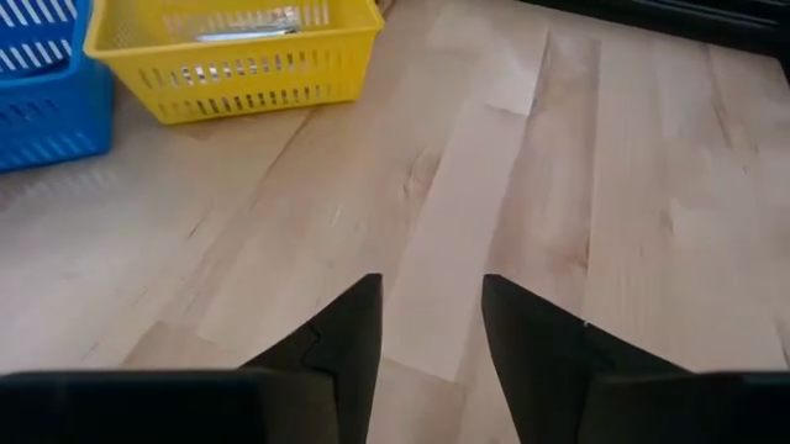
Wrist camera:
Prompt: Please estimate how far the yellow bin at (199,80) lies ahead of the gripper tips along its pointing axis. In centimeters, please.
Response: 13.9

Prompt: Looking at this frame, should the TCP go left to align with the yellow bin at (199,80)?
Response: Yes.

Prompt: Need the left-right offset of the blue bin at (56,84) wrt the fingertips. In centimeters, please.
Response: left 16.8

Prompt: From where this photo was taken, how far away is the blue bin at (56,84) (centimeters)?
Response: 18.2

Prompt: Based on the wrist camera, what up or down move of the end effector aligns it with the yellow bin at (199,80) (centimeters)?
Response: up 5.6

